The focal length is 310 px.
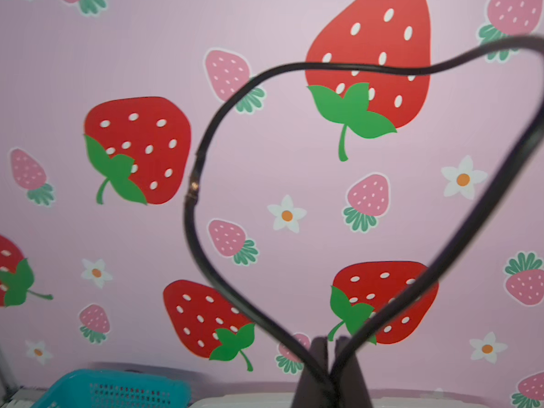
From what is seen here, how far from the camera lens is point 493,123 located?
0.36m

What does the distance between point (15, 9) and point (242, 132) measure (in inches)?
13.97

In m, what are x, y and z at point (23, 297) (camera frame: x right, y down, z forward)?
(-0.476, 0.167, 0.735)

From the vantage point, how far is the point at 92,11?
0.47 m

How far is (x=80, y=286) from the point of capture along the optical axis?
27.06 inches

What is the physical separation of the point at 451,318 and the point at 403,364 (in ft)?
0.42

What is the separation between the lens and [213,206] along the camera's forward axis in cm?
54.1

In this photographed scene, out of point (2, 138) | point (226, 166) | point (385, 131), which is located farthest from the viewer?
point (2, 138)

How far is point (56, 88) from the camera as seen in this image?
534 millimetres

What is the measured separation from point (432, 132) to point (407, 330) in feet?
1.08

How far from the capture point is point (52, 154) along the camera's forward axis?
0.58 metres

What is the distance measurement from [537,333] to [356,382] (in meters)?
0.59

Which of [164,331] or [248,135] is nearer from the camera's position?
[248,135]

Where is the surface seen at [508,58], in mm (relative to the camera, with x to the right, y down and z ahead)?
(299, -173, 330)

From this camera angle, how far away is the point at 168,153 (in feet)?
1.72

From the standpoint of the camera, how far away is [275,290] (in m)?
0.57

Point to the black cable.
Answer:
(373, 69)

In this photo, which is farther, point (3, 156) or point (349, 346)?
point (3, 156)
